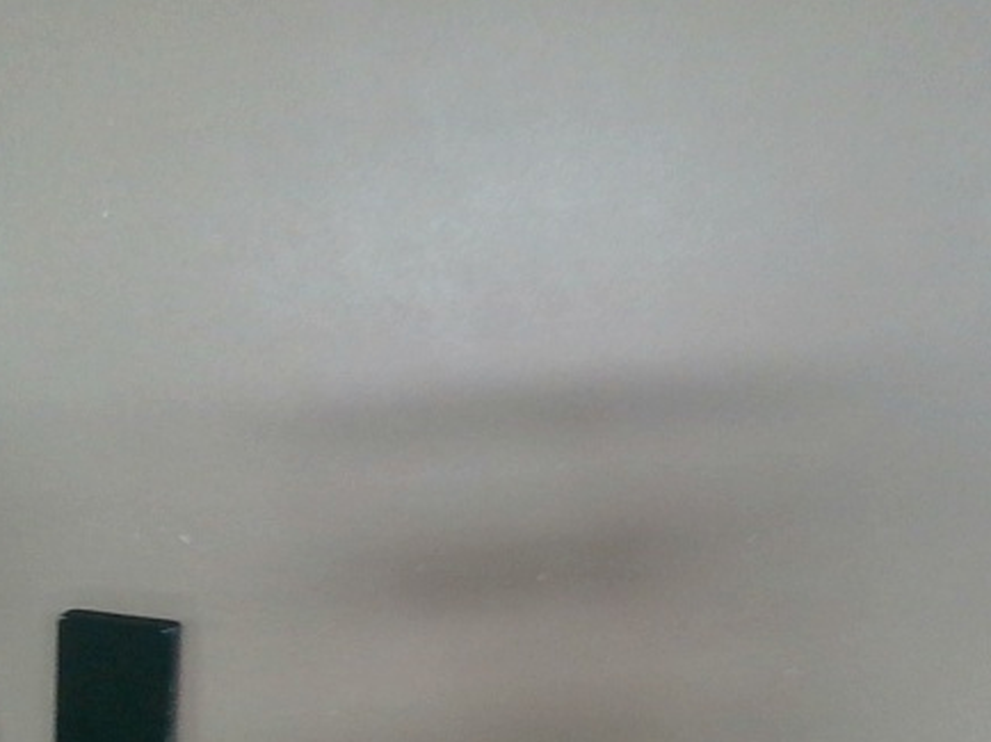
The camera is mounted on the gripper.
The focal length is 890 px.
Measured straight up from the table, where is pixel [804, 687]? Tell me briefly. It's 0.0 cm up.
